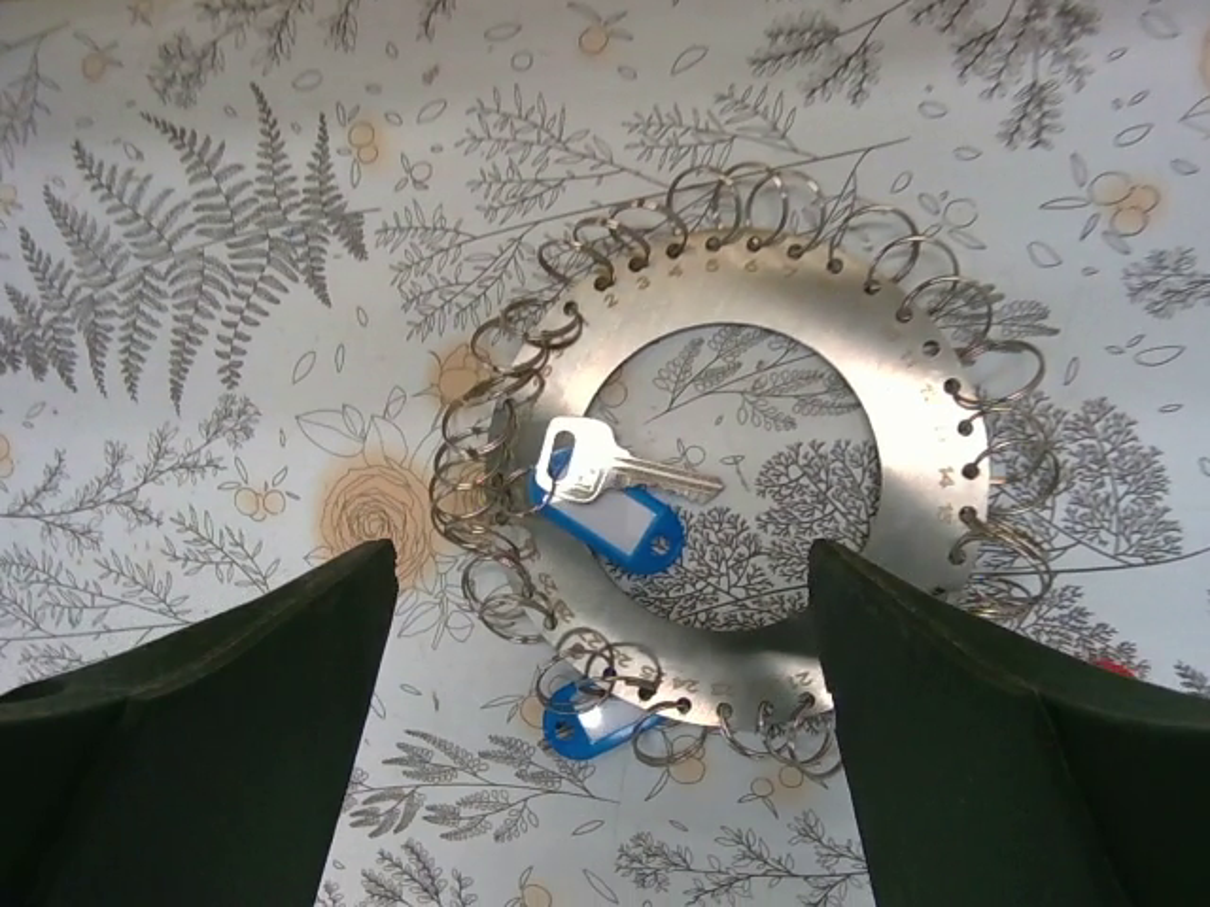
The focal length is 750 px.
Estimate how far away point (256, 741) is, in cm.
9.1
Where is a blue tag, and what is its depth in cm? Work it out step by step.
Pixel: (628, 524)
Edge pixels: (587, 545), (618, 491)
Apparent size = √((618 - 587)² + (545 - 491)²) = 62 px
Real size ≈ 1.9 cm
Distance from the camera = focal length · real size / apparent size = 750 · 1.9 / 62 = 23.0 cm
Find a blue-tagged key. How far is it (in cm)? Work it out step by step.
Pixel: (577, 735)
Edge pixels: (588, 758), (614, 698)
Apparent size = √((614 - 588)² + (758 - 698)²) = 65 px
Real size ≈ 1.9 cm
Distance from the camera = focal length · real size / apparent size = 750 · 1.9 / 65 = 21.9 cm
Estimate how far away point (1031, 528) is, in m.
0.199
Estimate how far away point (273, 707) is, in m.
0.095
